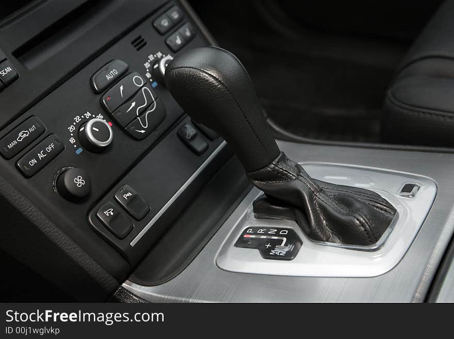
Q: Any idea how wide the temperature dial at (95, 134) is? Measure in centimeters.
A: 2.7
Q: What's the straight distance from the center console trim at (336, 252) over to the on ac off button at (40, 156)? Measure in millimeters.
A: 240
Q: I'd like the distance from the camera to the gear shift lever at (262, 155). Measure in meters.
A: 0.694
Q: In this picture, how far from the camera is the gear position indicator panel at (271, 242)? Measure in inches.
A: 27.8
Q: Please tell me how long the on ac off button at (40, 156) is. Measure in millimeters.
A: 39
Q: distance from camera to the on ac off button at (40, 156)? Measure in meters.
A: 0.705
